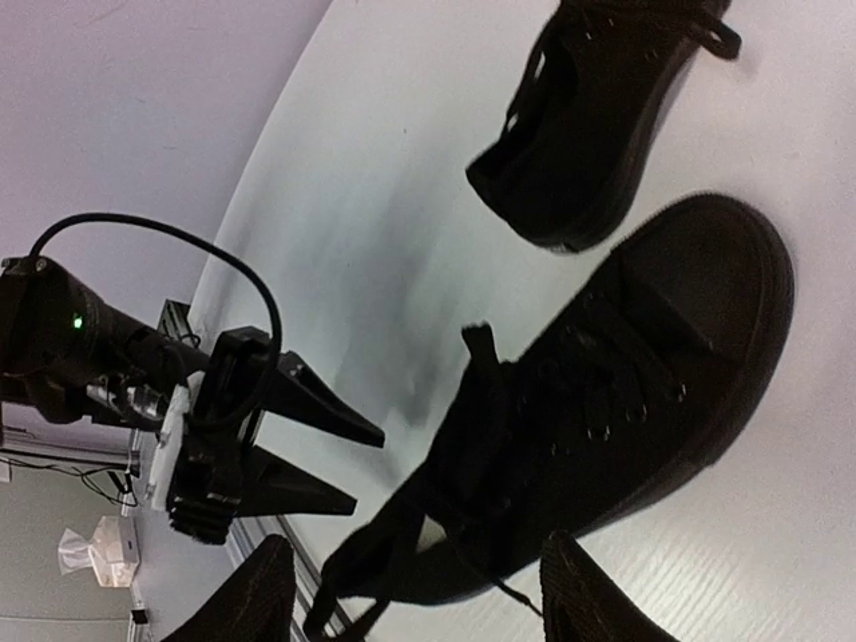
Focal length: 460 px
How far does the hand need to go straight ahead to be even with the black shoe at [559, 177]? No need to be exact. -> 13 centimeters.
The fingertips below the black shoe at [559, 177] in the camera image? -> Yes.
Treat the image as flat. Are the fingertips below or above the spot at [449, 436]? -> Below.
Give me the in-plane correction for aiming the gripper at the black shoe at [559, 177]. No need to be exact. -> Right: 6 centimeters, up: 6 centimeters.
